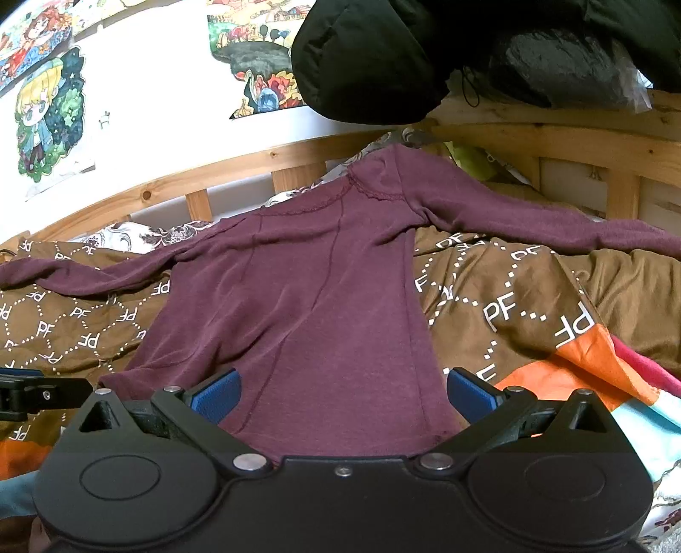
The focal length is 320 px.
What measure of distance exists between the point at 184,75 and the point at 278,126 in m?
0.195

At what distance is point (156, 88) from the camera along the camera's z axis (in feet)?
1.226

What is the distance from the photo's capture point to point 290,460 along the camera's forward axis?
0.056 m

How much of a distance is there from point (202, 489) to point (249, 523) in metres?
0.010

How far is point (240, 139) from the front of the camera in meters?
0.437

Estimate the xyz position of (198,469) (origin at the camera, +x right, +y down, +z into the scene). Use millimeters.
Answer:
(-27, 32, 48)

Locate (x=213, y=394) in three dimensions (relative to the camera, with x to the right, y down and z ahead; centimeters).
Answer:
(-4.4, 3.4, 9.8)

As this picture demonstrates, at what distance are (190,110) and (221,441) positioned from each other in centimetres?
52.9

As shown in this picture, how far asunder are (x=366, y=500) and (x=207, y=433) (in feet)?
0.129

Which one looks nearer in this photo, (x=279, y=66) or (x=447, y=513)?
(x=447, y=513)

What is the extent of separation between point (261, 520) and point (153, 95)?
580 mm

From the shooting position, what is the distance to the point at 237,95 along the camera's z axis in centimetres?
42.2

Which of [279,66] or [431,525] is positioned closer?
[431,525]

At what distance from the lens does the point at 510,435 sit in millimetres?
64

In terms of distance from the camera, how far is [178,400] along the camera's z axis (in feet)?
0.258

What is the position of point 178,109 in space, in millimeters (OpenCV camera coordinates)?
(-269, -303, 402)

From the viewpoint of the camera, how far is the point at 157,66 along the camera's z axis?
0.356 metres

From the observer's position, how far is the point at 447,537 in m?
0.037

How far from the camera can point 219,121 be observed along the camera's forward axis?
42.3 centimetres

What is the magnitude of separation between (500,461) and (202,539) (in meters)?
0.054
